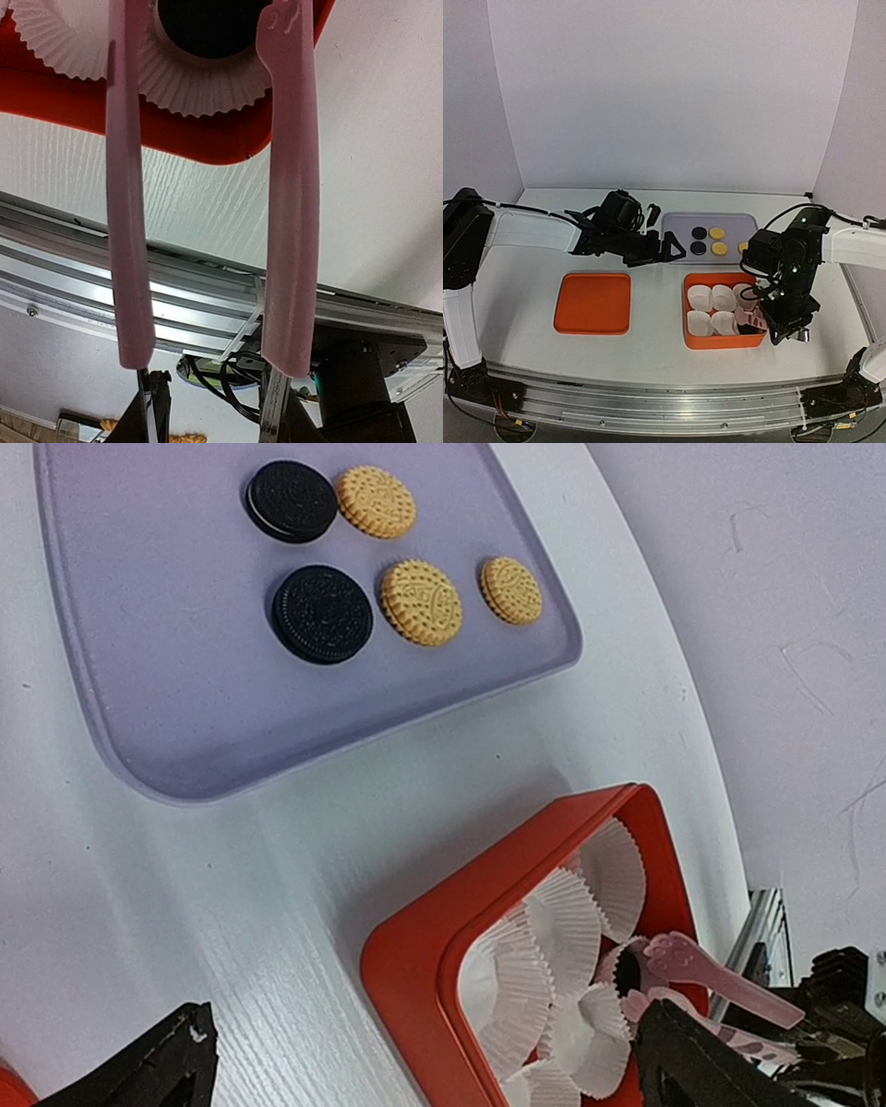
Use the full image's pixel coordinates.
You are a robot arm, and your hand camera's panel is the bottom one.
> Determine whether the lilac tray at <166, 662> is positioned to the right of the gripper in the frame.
nope
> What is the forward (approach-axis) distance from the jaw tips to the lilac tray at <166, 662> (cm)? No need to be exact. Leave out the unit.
11
